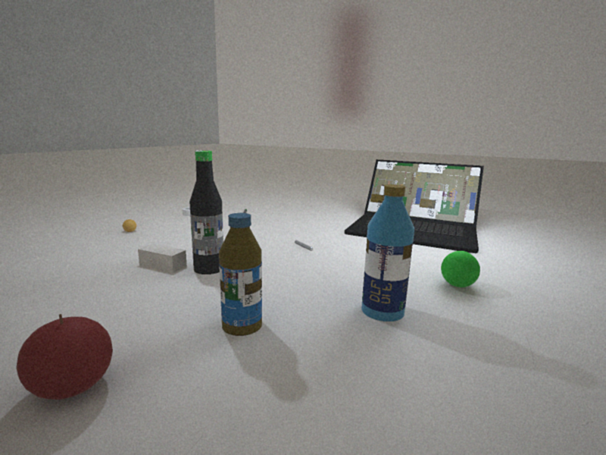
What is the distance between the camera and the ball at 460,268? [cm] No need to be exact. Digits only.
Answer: 62
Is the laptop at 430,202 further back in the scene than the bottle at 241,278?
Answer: Yes
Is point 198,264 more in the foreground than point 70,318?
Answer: No
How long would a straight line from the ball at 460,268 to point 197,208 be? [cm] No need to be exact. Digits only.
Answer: 48
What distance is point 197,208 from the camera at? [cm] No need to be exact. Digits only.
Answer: 64
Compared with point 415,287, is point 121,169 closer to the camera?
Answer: No
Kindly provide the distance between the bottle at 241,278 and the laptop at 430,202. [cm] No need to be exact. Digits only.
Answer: 81
